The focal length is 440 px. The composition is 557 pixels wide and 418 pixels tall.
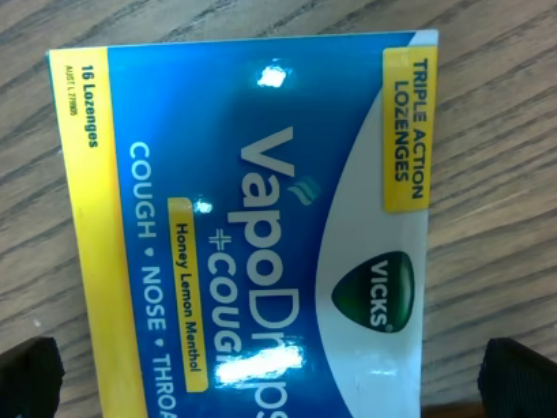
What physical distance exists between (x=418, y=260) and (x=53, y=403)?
85 mm

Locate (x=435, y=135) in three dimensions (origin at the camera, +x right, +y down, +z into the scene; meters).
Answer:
(0.043, -0.020, 0.123)

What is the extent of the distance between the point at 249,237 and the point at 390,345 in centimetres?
4.2

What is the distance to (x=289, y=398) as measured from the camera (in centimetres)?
10.7

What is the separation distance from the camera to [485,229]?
13.1 cm

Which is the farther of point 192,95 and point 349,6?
point 349,6

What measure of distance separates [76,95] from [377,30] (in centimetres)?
7.7

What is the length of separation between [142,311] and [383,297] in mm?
55

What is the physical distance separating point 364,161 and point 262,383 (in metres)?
0.057

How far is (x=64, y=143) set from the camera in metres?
0.092

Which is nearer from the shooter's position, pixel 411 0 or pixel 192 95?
pixel 192 95

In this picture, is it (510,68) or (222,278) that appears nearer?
(222,278)

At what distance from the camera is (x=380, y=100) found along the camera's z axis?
3.58 inches

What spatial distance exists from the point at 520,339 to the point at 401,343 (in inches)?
2.33

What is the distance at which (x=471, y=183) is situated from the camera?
0.127 m

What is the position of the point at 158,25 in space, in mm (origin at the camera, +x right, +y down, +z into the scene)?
(-32, -48, 114)

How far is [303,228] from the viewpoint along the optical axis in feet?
0.315

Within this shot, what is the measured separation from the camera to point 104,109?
0.091m

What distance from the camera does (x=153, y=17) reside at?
11.4 cm

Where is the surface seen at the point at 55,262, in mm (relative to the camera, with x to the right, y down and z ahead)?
(-66, 16, 129)

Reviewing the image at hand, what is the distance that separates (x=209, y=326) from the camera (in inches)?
3.98
